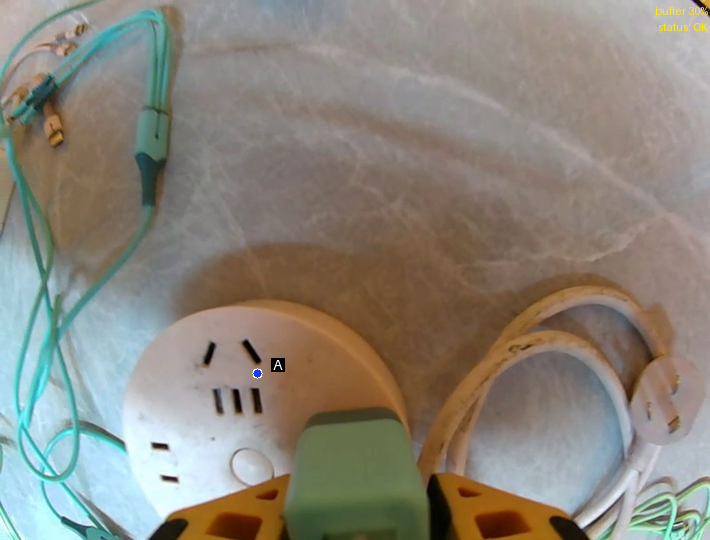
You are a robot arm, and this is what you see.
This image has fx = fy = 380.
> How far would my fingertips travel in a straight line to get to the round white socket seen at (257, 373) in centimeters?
Around 4.3 centimetres, I'd say.
